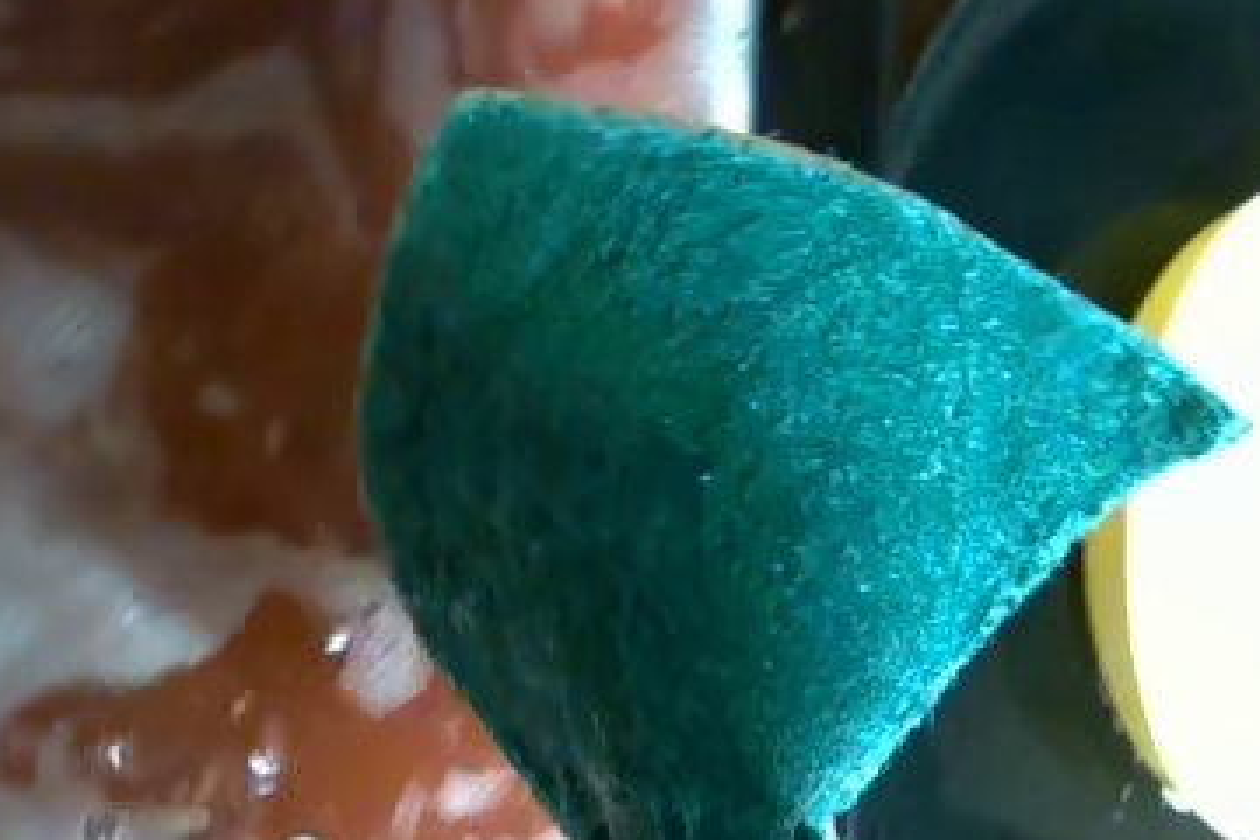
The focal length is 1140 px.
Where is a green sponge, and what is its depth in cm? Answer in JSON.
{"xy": [757, 428], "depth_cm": 8.4}
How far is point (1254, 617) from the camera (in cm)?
31.5
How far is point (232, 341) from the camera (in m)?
0.163
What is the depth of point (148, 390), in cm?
15.6
